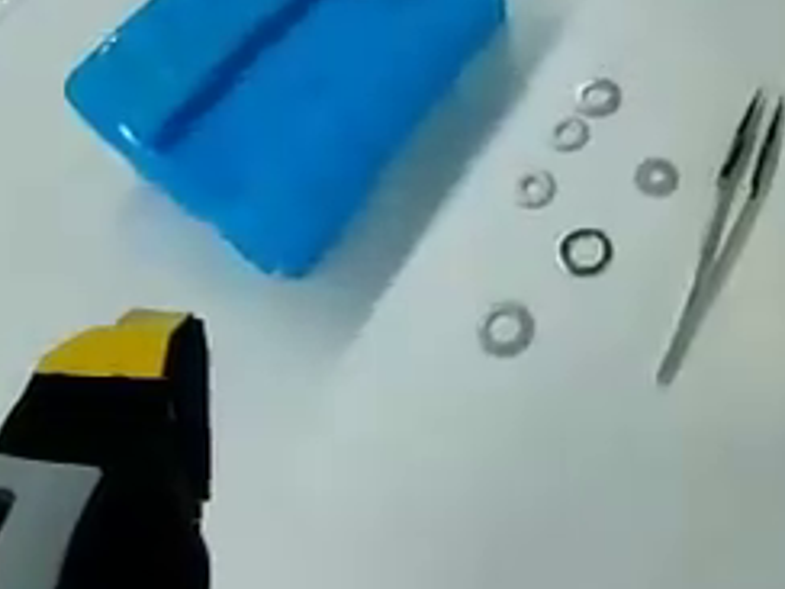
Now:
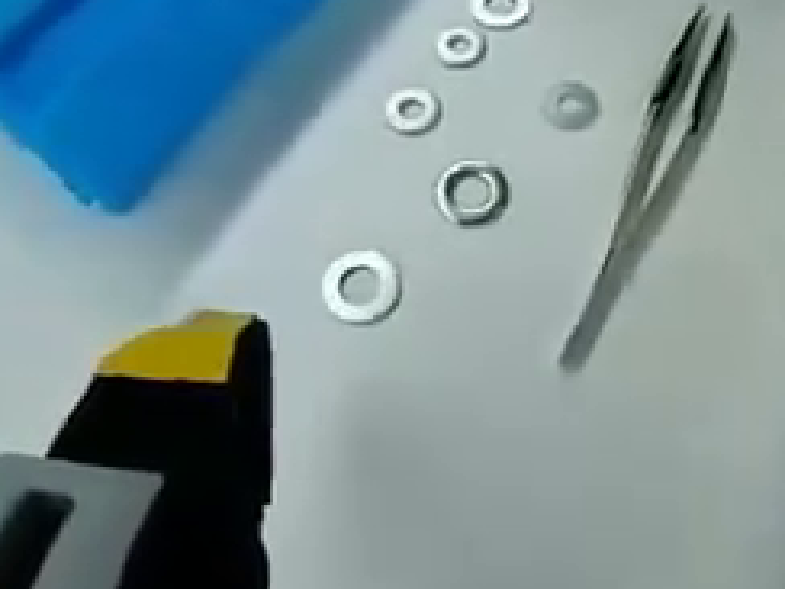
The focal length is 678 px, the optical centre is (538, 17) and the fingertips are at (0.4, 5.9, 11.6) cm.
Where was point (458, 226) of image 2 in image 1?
[574, 278]
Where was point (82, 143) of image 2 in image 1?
[254, 218]
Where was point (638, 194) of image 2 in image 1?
[711, 249]
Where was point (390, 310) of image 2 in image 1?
[526, 345]
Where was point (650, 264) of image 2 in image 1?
[721, 302]
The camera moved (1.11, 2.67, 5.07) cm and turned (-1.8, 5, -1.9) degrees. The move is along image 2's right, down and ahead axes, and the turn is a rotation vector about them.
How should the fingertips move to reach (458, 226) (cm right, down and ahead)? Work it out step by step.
In image 1: (574, 278)
Lens distortion: too large to triangulate
Depth by eye ≈ 16.6 cm
Right of the camera ≈ -2.0 cm
Down from the camera ≈ 5.3 cm
From the fingertips = (right, down, depth) − fingertips = (-2.0, 5.3, 16.6) − (0.4, 5.9, 11.6) = (-2.4, -0.6, 5.0) cm
Between the fingers? no
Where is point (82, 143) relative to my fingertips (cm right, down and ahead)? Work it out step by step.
In image 1: (254, 218)
Lens distortion: too large to triangulate
Depth by eye ≈ 13.8 cm
Right of the camera ≈ -11.3 cm
Down from the camera ≈ 3.1 cm
From the fingertips = (right, down, depth) − fingertips = (-11.3, 3.1, 13.8) − (0.4, 5.9, 11.6) = (-11.7, -2.8, 2.2) cm
Between the fingers? no
